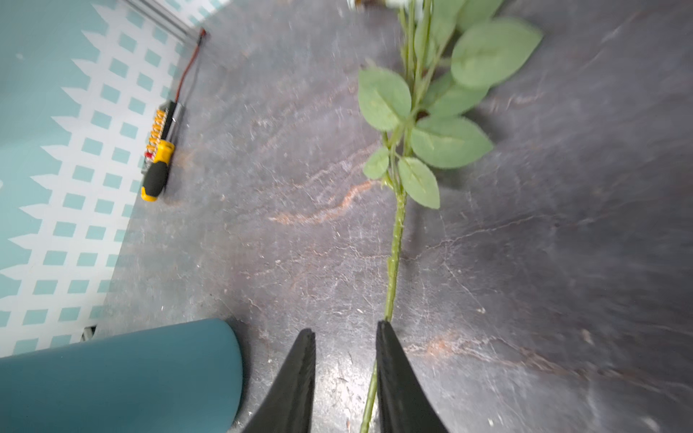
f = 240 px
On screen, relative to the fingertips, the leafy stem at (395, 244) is higher.
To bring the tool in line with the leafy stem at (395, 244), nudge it right.
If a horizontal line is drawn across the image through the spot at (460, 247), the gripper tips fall below it.
